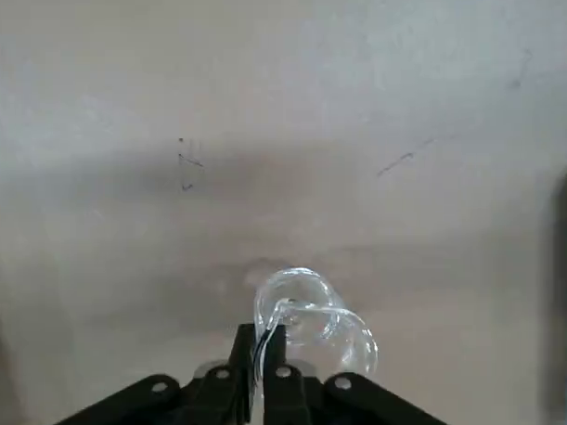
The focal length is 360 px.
Q: Would you say the small measuring cup at (311, 320) lies more than 0.1 meters from where the camera is?
A: yes
Q: Give me the depth of the point at (323, 368). Use m. Tell me briefly.
A: About 0.232 meters from the camera.
Q: Estimate the real-world distance between the point at (323, 368) and the small measuring cup at (311, 320). Use m. Answer in a sentence.
A: I'd say 0.041 meters.
Q: Do you think the point at (162, 48) or the point at (60, 304) is closer to the camera? Answer in a sentence.
A: The point at (162, 48) is nearer the lens.
Q: In this image, which is closer: the point at (492, 102) or the point at (67, 269)? Answer in a sentence.
A: It's the point at (492, 102).
Q: Now find how far the point at (554, 294) is from the point at (162, 48). Use m. Tell me briefly.
A: approx 0.277 meters
Q: Where along the depth axis is the point at (554, 294), counting from the camera in m? Tell me briefly.
A: Depth: 0.224 meters.
Q: The point at (462, 185) — depth in m? Tell me briefly.
A: 0.210 meters.
